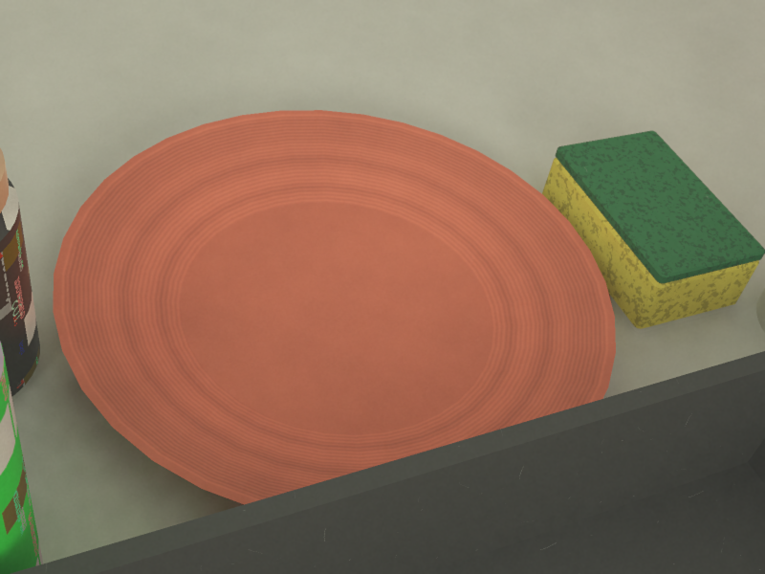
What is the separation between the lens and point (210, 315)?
0.434 metres

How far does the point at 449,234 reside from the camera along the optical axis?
48.9cm

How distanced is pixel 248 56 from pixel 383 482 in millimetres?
345

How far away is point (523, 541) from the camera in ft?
1.244

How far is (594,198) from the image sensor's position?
47.8cm

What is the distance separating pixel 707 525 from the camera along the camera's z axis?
0.397 meters

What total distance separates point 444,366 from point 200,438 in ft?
0.368

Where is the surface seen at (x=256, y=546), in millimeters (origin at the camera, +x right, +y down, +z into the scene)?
(-37, 76, 297)

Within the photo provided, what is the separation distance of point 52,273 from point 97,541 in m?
0.136

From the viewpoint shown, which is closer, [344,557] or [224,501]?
[344,557]

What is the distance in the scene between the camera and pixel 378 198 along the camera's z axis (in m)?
0.500

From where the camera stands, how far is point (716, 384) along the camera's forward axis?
351 mm

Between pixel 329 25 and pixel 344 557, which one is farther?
pixel 329 25

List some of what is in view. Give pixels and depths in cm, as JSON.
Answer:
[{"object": "sponge", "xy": [652, 228], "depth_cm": 46.5}]

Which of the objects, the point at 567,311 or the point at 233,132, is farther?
the point at 233,132

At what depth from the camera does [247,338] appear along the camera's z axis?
42.8 centimetres

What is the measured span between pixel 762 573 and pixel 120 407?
0.252m

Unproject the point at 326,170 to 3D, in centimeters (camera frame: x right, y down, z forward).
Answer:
(-2.8, -5.8, 50.3)
